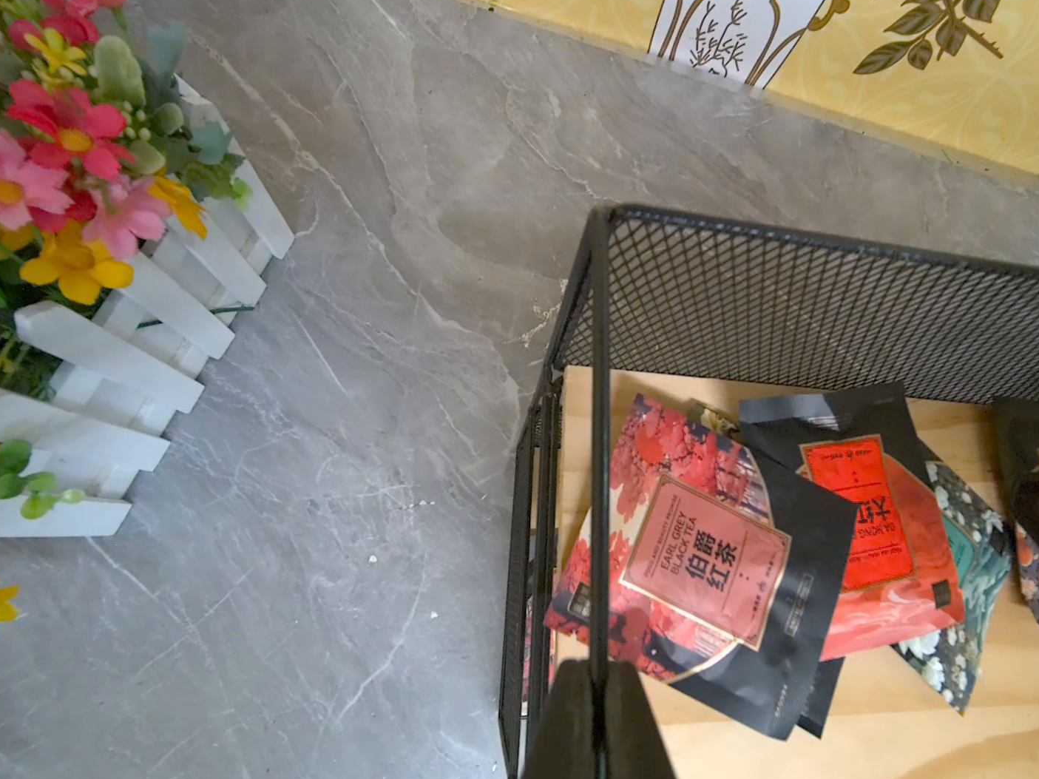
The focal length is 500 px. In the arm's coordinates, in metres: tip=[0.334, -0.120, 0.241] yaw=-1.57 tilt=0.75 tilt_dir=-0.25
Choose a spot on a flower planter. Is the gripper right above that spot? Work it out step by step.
Flower planter: pixel (123, 382)
Where the gripper would land: (535, 624)
Error right in the image ≈ -0.197 m
Error up in the image ≈ 0.099 m
Image right, in the arm's axes = (cos(yaw), sin(yaw)) = (cos(-1.57), sin(-1.57)) = (0.001, -1.000)
Image up, in the arm's axes = (-sin(yaw), cos(yaw)) = (1.000, 0.001)
Move = error right × image right + error up × image up = -0.197 × (0.001, -1.000) + 0.099 × (1.000, 0.001) = (0.099, 0.197) m
Goal = tip + move = (0.334, -0.120) + (0.099, 0.197) = (0.433, 0.077) m
Distance to move = √(0.099² + 0.197²) = 0.220 m
Lined up (within 0.02 m)? 0.220 ≥ 0.02, so no
